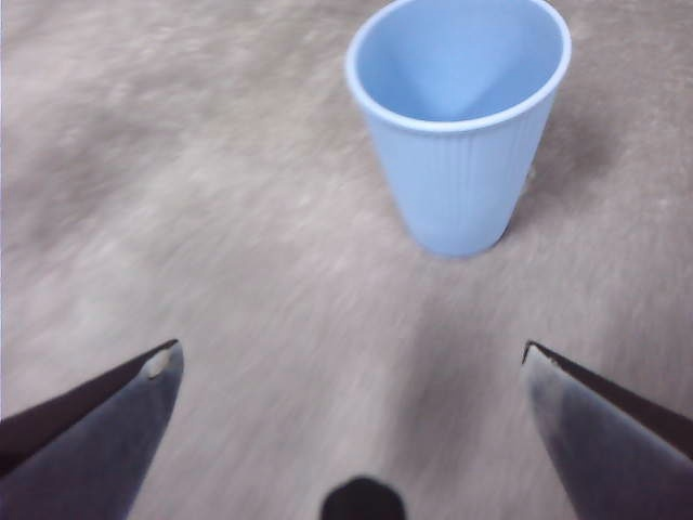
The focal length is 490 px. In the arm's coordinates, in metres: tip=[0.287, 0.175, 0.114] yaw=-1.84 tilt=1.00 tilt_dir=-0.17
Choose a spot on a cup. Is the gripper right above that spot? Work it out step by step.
Cup: pixel (453, 80)
Where the gripper would land: (387, 450)
Error right in the picture: about 0.042 m
Error up in the picture: about 0.140 m
Picture right, in the arm's axes = (cos(yaw), sin(yaw)) = (cos(-1.84), sin(-1.84)) = (-0.266, -0.964)
Picture up, in the arm's axes = (-sin(yaw), cos(yaw)) = (0.964, -0.266)
Move = error right * picture right + error up * picture up = 0.042 * (-0.266, -0.964) + 0.140 * (0.964, -0.266) = (0.124, -0.078) m
Goal = tip + move = (0.287, 0.175) + (0.124, -0.078) = (0.411, 0.097) m
Length of the move = sqrt(0.124^2 + (-0.078)^2) = 0.146 m
Lined up (within 0.02 m)? 0.146 >= 0.02, so no
